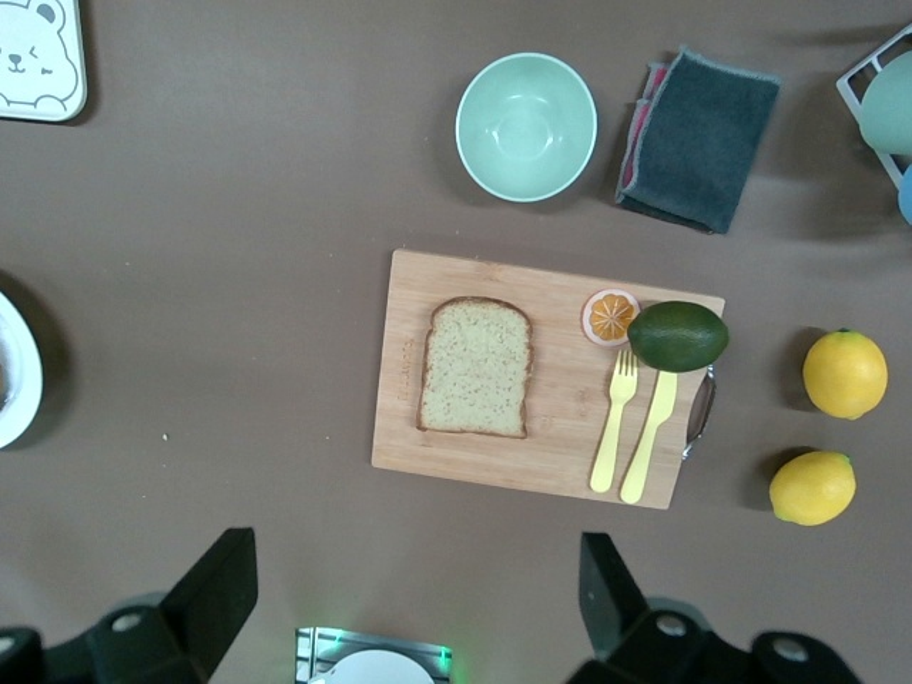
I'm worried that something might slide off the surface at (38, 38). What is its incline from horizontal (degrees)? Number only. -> 2
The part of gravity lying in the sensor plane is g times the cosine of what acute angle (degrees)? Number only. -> 75
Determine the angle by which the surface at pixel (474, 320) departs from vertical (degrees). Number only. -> 89
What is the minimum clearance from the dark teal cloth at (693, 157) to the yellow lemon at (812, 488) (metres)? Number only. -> 0.24
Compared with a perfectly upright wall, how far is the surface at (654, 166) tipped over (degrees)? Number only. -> 57
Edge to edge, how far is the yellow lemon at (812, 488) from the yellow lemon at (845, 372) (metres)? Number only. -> 0.04
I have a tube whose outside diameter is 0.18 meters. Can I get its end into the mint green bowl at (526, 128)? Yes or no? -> no
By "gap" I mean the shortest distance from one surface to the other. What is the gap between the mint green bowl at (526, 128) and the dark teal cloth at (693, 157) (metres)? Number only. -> 0.03
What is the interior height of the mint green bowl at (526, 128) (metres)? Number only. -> 0.04
